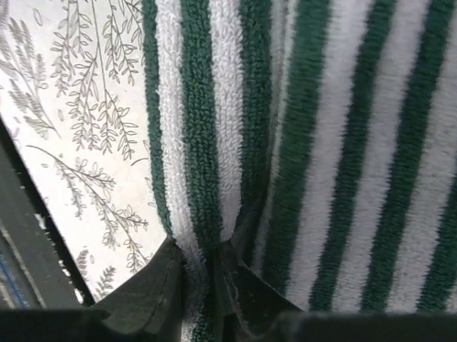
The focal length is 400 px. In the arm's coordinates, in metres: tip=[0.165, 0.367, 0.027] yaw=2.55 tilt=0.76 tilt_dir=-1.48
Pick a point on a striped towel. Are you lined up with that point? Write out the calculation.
Striped towel: at (366, 92)
Where the gripper would land if it went straight down: (229, 218)
Offset right in the picture ~ 0.050 m
Offset up in the picture ~ 0.054 m
Picture right, in the arm's axes = (cos(yaw), sin(yaw)) = (cos(2.55), sin(2.55)) = (-0.830, 0.558)
Picture up, in the arm's axes = (-sin(yaw), cos(yaw)) = (-0.558, -0.830)
Move = offset right * picture right + offset up * picture up = 0.050 * (-0.830, 0.558) + 0.054 * (-0.558, -0.830) = (-0.072, -0.017) m
Target = tip + move = (0.165, 0.367) + (-0.072, -0.017) = (0.093, 0.350) m
Distance to move = sqrt((-0.072)**2 + (-0.017)**2) = 0.074 m
Lined up (within 0.02 m)? 0.074 >= 0.02, so no
